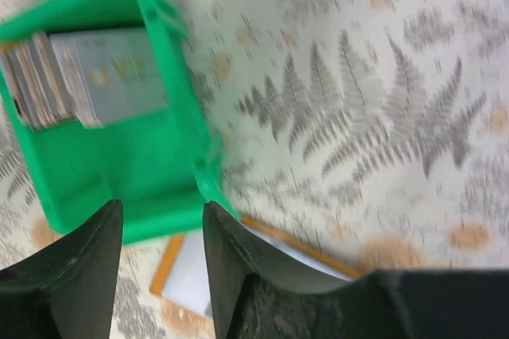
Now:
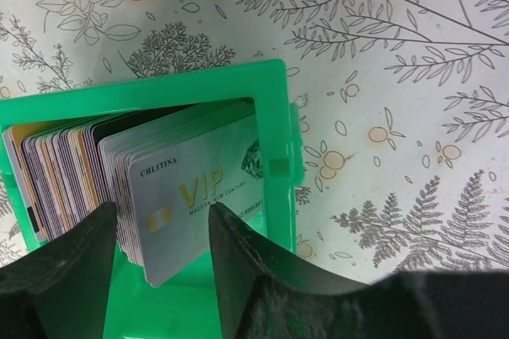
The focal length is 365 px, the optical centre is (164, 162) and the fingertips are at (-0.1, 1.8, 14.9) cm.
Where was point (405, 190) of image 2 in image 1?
[274, 70]
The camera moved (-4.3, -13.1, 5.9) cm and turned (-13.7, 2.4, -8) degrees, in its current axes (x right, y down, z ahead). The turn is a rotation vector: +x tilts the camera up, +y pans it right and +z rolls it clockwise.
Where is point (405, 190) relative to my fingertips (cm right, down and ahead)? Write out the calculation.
In image 1: (274, 70)
Lens distortion: small
Corrected for the turn = (274, 70) rotated by (13.7, -2.4, 8) degrees = (286, -11)
Shift in y = -11 - 190 = -201 px
Pixels from centre = -11 - 162 = -173 px
Depth = (focal length * move down - pixels from centre * move ahead) / shift = (365 * (-13.1) - (-173) * 5.9) / (-201) = (-4781.5 - (-1020.7)) / (-201) = -3760.8 / (-201) = 18.7 cm
Right of the camera ≈ 12.5 cm
Down from the camera ≈ 1.5 cm
From the fingertips = (right, down, depth) - fingertips = (12.5, 1.5, 18.7) - (-0.1, 1.8, 14.9) = (12.6, -0.3, 3.8) cm
Would closing now pinch that exact spot? no
